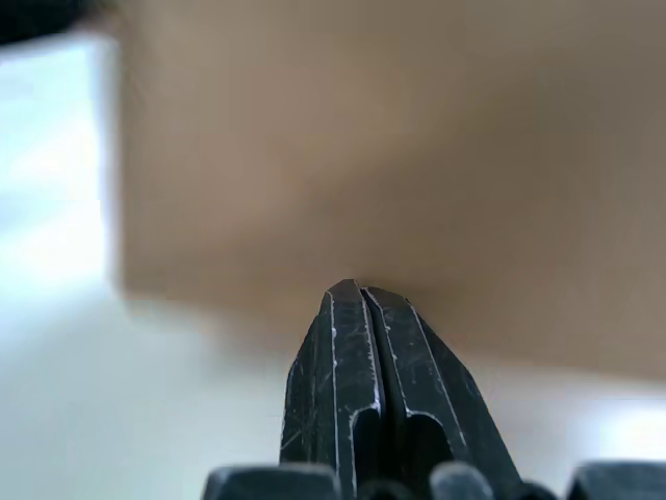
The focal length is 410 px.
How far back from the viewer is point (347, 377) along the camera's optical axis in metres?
0.060

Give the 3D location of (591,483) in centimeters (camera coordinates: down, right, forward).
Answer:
(2.7, 3.1, 4.7)

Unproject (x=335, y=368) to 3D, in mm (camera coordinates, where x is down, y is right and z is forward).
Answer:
(17, 1, 60)

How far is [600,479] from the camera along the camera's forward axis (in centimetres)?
4.8

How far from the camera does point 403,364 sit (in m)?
0.065

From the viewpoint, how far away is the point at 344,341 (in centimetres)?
6.5

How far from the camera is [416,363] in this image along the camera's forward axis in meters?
0.066

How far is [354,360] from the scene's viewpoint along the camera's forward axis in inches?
2.44

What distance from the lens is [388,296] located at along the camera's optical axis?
0.268ft

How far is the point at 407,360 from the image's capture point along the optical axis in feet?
0.216

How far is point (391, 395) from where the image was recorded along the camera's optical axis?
0.197 feet
